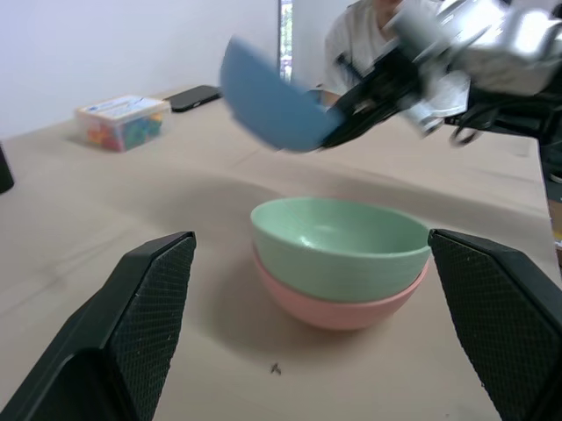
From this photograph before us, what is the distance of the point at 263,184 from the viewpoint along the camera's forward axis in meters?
0.461

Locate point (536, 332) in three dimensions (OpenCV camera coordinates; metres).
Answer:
(0.045, 0.021, 0.061)

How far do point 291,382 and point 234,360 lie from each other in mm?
42

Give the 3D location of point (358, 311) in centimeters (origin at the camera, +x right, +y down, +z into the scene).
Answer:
(4.9, 6.4, 22.3)

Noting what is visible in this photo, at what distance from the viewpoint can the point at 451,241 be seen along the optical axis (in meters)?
0.089

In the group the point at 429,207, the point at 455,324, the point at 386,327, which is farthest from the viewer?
the point at 429,207

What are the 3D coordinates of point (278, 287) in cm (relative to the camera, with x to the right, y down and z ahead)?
(-0.2, 5.1, 23.5)

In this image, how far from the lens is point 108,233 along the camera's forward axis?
37.3 cm

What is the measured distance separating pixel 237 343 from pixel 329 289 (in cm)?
8.5

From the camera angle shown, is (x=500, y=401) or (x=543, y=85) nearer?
(x=500, y=401)

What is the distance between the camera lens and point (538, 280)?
6.6cm

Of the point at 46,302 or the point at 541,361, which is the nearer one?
the point at 541,361

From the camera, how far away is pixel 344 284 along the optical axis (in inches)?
8.37

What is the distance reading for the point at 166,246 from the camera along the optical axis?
8.3 cm

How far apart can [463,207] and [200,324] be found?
0.332 m

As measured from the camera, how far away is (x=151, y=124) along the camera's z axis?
61.4 cm

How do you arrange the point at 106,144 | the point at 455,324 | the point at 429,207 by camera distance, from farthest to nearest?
1. the point at 106,144
2. the point at 429,207
3. the point at 455,324

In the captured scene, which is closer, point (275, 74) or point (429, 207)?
point (275, 74)

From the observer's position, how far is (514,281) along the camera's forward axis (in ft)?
0.220

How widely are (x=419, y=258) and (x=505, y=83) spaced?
20.2cm

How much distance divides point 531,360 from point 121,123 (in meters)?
0.609

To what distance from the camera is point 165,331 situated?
0.077 meters
